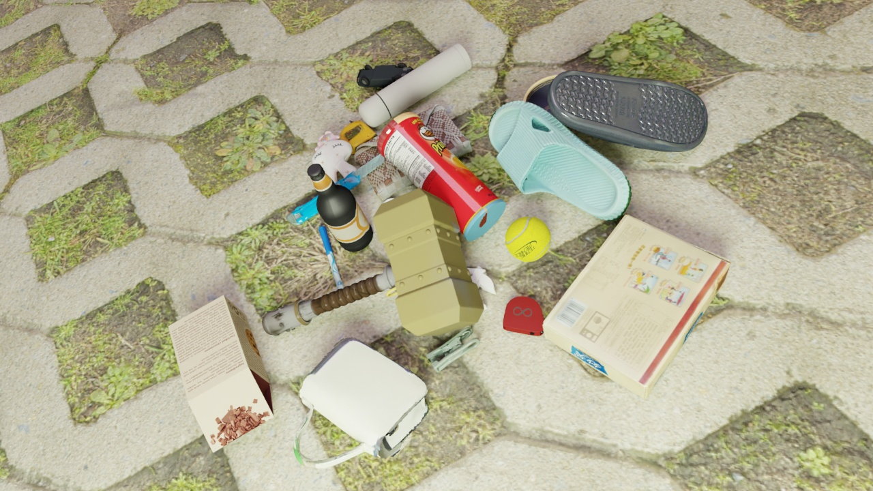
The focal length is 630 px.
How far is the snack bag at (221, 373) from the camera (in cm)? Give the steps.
Edge pixels: (199, 308), (244, 434)
Physical size parallel to the image plane ≈ 19.5 cm
Size in the image = sqrt((244 - 199)^2 + (434 - 308)^2) = 134 px
Distance = focal length * physical size / size in the image = 630 * 19.5 / 134 = 91.7 cm
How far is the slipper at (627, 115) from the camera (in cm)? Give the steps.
Edge pixels: (547, 98), (707, 123)
Physical size parallel to the image plane ≈ 24.9 cm
Size in the image = sqrt((707 - 547)^2 + (123 - 98)^2) = 162 px
Distance = focal length * physical size / size in the image = 630 * 24.9 / 162 = 96.8 cm
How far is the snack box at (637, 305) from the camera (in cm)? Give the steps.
Edge pixels: (676, 237), (590, 367)
Physical size parallel to the image plane ≈ 20.6 cm
Size in the image = sqrt((676 - 590)^2 + (367 - 237)^2) = 156 px
Distance = focal length * physical size / size in the image = 630 * 20.6 / 156 = 83.2 cm
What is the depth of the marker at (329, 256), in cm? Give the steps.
Edge pixels: (321, 225), (340, 289)
Physical size parallel to the image plane ≈ 10.8 cm
Size in the image = sqrt((340 - 321)^2 + (289 - 225)^2) = 67 px
Distance = focal length * physical size / size in the image = 630 * 10.8 / 67 = 101.6 cm
